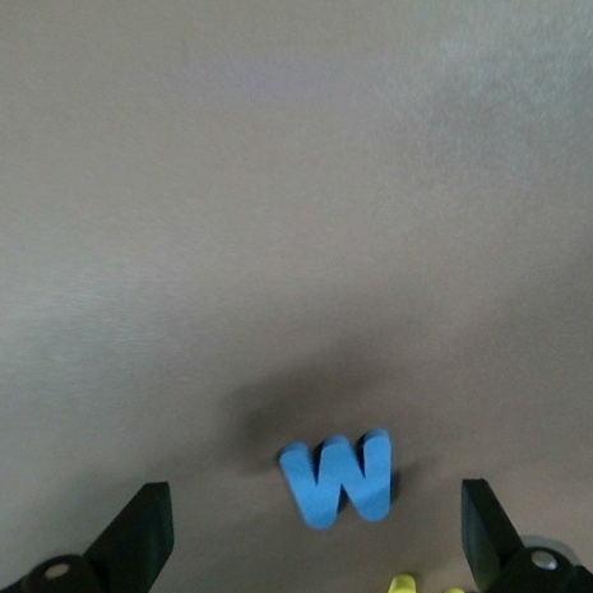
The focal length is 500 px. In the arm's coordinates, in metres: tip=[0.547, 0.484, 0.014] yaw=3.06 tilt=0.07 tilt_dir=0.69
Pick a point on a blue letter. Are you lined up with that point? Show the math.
Blue letter: at (367, 487)
Spot straight below the gripper: (320, 468)
Gap right in the picture ≈ 0.017 m
Gap up in the picture ≈ -0.007 m
Picture right, in the arm's axes = (cos(yaw), sin(yaw)) = (cos(3.06), sin(3.06)) = (-0.997, 0.082)
Picture up, in the arm's axes = (-sin(yaw), cos(yaw)) = (-0.082, -0.997)
Move = gap right × picture right + gap up × picture up = 0.017 × (-0.997, 0.082) + (-0.007) × (-0.082, -0.997) = (-0.016, 0.008) m
Target = tip + move = (0.547, 0.484) + (-0.016, 0.008) = (0.531, 0.492) m
Distance to move = √((-0.016)² + 0.008²) = 0.018 m
Lined up (within 0.02 m)? 0.018 < 0.02, so yes
